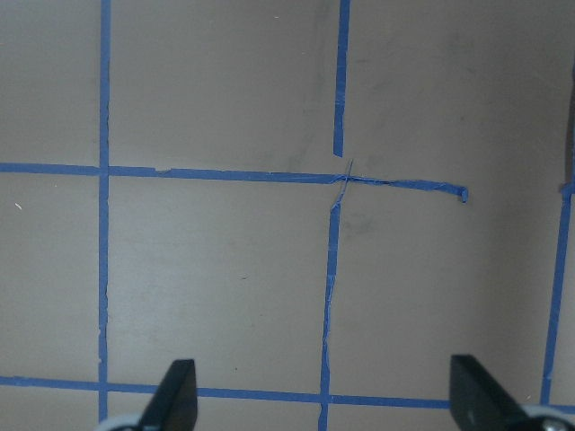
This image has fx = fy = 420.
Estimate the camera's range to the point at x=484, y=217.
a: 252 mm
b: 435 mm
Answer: b
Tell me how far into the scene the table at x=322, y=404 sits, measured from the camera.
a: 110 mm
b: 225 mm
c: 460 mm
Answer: c
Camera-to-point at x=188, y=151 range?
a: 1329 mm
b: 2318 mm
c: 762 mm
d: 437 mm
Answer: d
